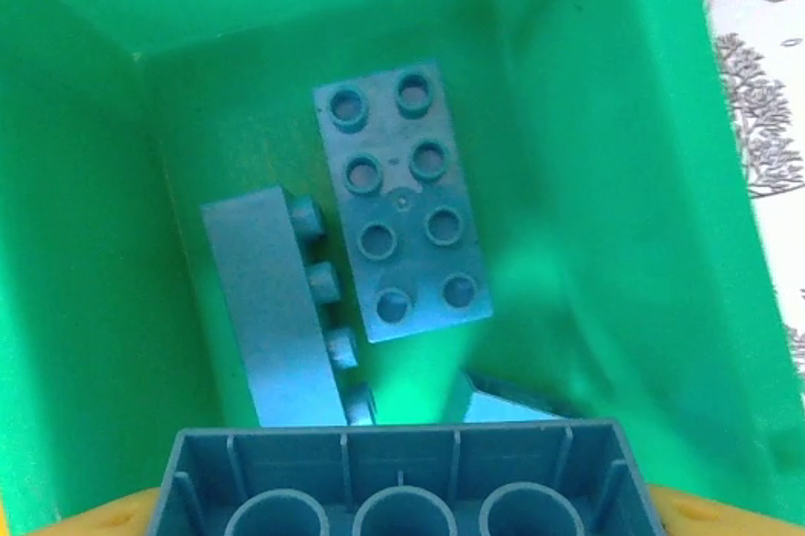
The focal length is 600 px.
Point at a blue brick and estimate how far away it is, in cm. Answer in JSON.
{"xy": [261, 230], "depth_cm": 13.5}
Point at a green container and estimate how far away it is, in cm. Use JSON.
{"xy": [108, 80], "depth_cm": 14.1}
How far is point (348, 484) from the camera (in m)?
0.086
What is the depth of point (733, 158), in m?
0.093
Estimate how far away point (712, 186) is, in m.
0.093
